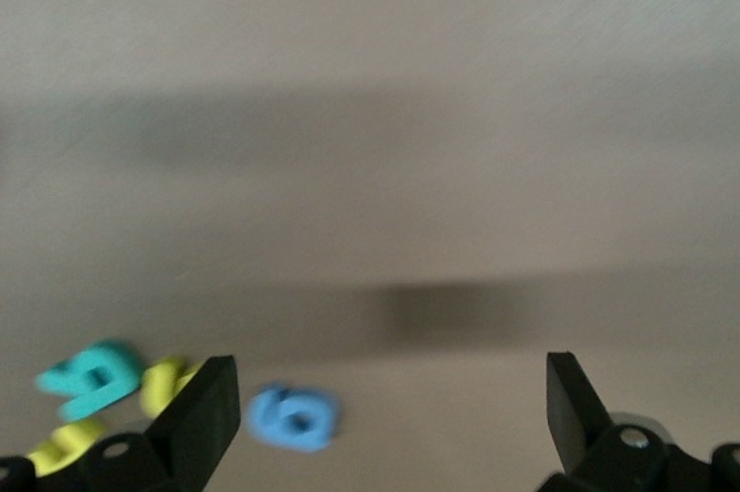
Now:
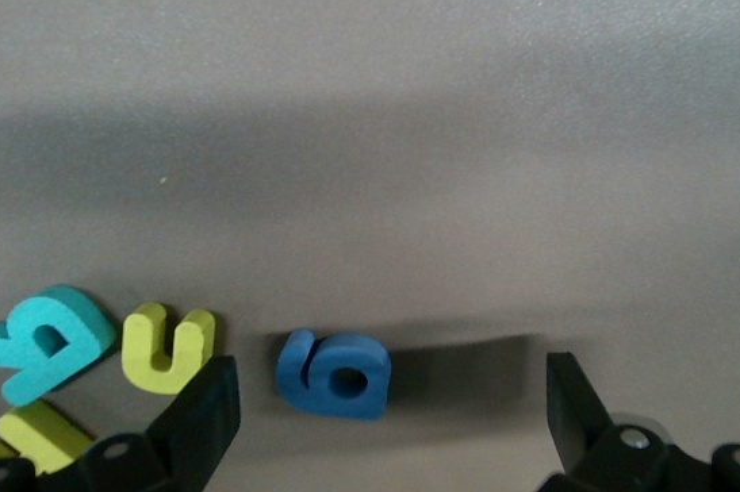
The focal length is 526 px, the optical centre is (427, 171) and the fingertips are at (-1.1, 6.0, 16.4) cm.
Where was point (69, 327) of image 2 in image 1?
[111, 370]
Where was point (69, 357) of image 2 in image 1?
[110, 390]
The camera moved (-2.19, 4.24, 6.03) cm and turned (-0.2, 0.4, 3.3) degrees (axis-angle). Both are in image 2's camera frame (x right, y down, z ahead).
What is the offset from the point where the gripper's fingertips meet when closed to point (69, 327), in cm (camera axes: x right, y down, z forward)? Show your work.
Same point in image 1: (111, 370)
Lens distortion: small
Without the rotation = (111, 370) rotated by (0.2, -0.4, -3.3) degrees = (118, 387)
Disparity in y = 387 - 327 = 60 px
Pixels from centre = 387 - 171 = 216 px
Depth = (focal length * move down - pixels from centre * move ahead) / disparity = (526 * 4.24 - 216 * 6.03) / 60 = (2230.24 - 1302.48) / 60 = 927.76 / 60 = 15.5 cm
Right of the camera ≈ -10.7 cm
Down from the camera ≈ 4.7 cm
From the fingertips = (right, down, depth) - fingertips = (-10.7, 4.7, 15.5) - (-1.1, 6.0, 16.4) = (-9.6, -1.3, -0.9) cm
If I closed now, would that point be between the fingertips? no
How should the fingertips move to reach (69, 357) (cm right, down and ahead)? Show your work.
Same point in image 1: (110, 390)
Lens distortion: small
Without the rotation = (110, 390) rotated by (0.2, -0.4, -3.3) degrees = (119, 407)
Disparity in x = 119 - 69 = 50 px
Pixels from centre = 119 - 427 = -308 px
Depth = (focal length * move right - pixels from centre * move ahead) / disparity = (526 * (-2.19) - (-308) * 6.03) / 50 = (-1151.94 - (-1857.24)) / 50 = 705.3 / 50 = 14.1 cm
Right of the camera ≈ -9.7 cm
Down from the camera ≈ 5.1 cm
From the fingertips = (right, down, depth) - fingertips = (-9.7, 5.1, 14.1) - (-1.1, 6.0, 16.4) = (-8.6, -0.9, -2.3) cm
If I closed now, would that point be between the fingertips? no
